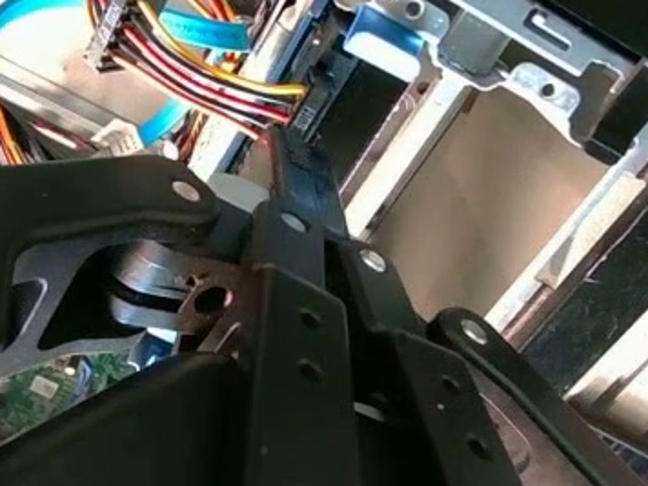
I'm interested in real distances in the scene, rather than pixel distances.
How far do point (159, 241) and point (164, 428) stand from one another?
0.039 metres

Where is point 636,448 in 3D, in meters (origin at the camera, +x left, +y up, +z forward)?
(-0.171, -0.114, 0.423)

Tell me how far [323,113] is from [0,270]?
0.102m

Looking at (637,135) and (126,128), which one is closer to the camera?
(637,135)

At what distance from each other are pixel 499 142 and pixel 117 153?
0.144 m

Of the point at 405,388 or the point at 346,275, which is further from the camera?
the point at 346,275

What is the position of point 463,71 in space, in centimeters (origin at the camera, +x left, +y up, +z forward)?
(-3.1, 3.9, 16.7)

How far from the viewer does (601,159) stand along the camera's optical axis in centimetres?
16.1

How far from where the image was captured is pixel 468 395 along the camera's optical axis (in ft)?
0.321

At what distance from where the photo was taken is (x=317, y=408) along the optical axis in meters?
0.079

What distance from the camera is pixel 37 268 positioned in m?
0.088

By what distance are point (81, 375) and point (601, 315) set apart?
271mm

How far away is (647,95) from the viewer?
15.6 centimetres

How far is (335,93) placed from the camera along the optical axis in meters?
0.167

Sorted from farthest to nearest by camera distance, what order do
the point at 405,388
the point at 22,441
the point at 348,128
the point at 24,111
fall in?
the point at 24,111 > the point at 348,128 > the point at 405,388 > the point at 22,441

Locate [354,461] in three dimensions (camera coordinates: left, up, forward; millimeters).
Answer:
(-3, -22, 75)

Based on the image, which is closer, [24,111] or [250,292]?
[250,292]

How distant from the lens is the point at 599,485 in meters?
0.102

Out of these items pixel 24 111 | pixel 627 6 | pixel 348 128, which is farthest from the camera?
pixel 24 111

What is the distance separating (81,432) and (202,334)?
0.045 m

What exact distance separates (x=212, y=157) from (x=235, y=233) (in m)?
0.068

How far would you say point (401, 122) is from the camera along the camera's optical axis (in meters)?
0.175

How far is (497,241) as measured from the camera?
9.51 inches
